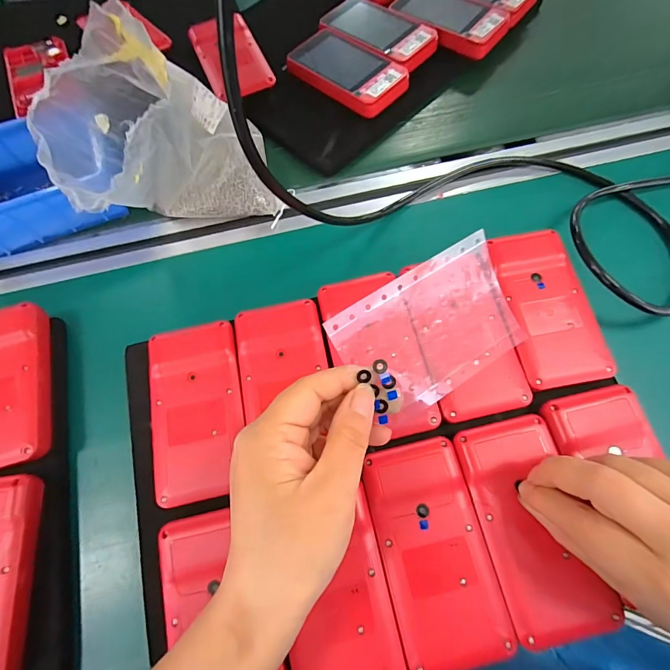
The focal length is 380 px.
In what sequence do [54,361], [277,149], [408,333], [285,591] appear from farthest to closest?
[277,149] > [54,361] > [408,333] > [285,591]

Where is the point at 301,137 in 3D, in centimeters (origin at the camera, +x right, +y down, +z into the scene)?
(-3.3, -19.4, 37.2)

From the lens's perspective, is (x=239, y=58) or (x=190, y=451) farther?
(x=239, y=58)

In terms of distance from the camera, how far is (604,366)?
0.852 ft

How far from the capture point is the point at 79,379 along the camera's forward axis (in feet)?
0.984

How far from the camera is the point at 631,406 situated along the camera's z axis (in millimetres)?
245

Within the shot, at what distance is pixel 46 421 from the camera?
0.270m

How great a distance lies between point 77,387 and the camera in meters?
0.298

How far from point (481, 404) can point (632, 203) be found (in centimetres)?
23.6

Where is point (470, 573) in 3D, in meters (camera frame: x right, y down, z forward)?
(0.078, 0.137, 0.220)

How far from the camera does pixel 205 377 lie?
269mm

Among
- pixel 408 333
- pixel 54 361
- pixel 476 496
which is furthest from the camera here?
pixel 54 361

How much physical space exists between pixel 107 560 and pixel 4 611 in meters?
0.078

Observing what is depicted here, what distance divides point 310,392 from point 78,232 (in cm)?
31.0

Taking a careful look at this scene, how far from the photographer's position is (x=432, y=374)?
0.208m

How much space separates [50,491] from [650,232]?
50.6 centimetres

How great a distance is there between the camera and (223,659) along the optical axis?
160 millimetres

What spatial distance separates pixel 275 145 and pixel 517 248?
0.248 meters

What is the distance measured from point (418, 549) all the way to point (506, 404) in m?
0.107

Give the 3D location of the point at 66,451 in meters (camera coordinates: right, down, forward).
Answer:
(-0.196, 0.085, 0.278)

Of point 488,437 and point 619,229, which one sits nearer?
point 488,437

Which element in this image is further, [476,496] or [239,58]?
[239,58]

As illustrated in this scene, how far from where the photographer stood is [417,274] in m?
0.200
